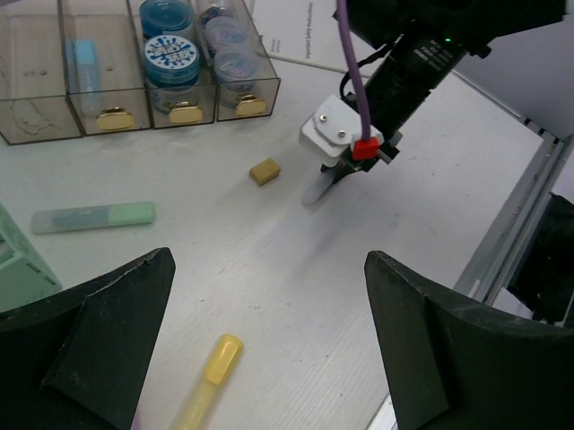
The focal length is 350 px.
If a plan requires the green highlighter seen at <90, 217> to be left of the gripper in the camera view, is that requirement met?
Yes
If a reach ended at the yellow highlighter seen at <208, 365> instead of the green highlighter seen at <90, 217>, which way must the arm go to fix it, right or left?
Left
